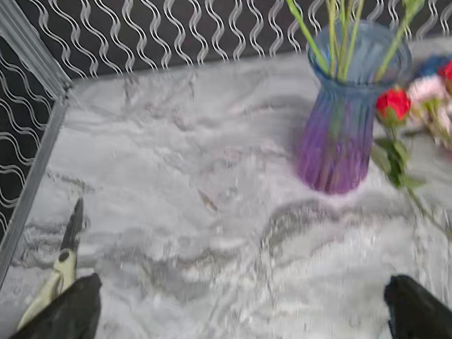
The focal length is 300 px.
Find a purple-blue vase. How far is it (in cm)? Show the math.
Position in the image: (334, 151)
Endpoints: (308, 184), (372, 23)
Size in pixels = sqrt((372 - 308)^2 + (184 - 23)^2) = 173 px
Real size: about 22.3 cm
Distance = focal length * real size / size in pixels = 300 * 22.3 / 173 = 38.7 cm
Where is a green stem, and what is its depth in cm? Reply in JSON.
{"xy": [313, 47], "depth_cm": 30.6}
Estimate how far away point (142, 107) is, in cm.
59.2
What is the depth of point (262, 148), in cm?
51.2
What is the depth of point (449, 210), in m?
0.42
